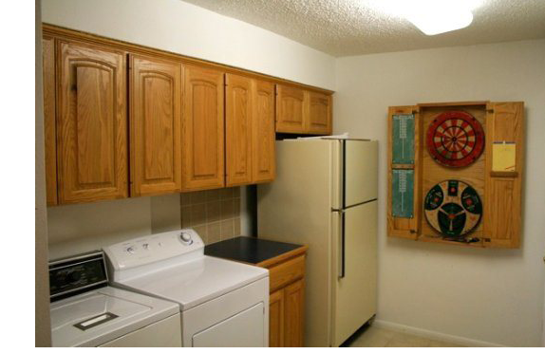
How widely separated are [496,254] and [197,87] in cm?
247

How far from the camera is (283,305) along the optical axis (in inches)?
107

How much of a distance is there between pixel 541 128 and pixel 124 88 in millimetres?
2701

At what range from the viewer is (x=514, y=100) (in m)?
2.99

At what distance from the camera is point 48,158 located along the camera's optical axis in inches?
69.5

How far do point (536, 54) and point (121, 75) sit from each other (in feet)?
8.93

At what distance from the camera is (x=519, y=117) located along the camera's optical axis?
2.87 m

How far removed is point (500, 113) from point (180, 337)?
251 centimetres

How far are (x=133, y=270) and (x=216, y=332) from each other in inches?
21.7

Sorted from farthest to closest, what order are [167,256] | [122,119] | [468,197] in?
[468,197] → [167,256] → [122,119]

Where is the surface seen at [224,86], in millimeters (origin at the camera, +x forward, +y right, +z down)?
(2584, -285, -539)

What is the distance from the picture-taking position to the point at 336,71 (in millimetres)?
3708

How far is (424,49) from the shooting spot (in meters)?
3.32

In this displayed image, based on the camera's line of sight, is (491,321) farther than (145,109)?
Yes

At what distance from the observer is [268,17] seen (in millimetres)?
2580

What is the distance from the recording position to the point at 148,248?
2.38 m

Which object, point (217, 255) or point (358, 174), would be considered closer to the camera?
point (217, 255)

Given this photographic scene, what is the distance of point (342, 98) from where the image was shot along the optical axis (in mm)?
3713

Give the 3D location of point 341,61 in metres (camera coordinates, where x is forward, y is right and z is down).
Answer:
(3.69, 0.60, -1.00)

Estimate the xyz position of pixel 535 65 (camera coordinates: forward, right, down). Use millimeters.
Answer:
(2912, 1840, -786)

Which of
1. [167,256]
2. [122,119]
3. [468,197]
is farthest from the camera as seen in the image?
[468,197]

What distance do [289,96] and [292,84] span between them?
0.34ft

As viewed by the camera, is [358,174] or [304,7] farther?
[358,174]
